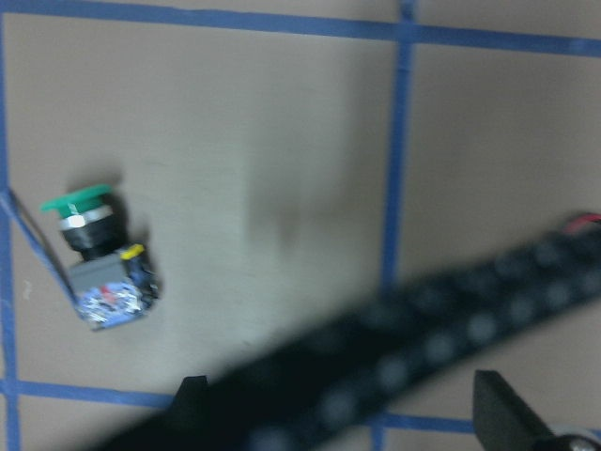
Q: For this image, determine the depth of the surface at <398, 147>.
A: 10.4 inches.
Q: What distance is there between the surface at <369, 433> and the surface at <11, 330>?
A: 9.7 inches.
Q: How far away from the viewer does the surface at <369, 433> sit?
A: 11.5 inches.
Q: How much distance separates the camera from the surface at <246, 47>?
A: 10.2 inches.
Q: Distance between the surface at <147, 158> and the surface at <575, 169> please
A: 10.3 inches.
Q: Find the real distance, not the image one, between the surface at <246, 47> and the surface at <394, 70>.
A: 3.5 inches.
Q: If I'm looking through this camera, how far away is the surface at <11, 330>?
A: 11.2 inches.
